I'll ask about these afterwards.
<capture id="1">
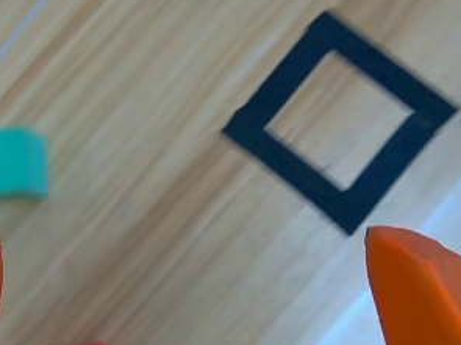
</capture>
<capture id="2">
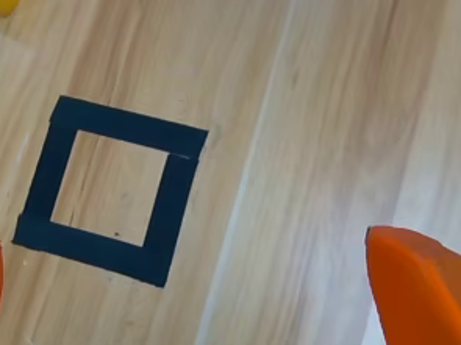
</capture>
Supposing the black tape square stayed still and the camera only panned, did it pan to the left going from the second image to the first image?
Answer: yes
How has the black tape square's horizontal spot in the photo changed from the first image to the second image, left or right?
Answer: left
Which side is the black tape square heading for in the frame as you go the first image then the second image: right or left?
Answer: left
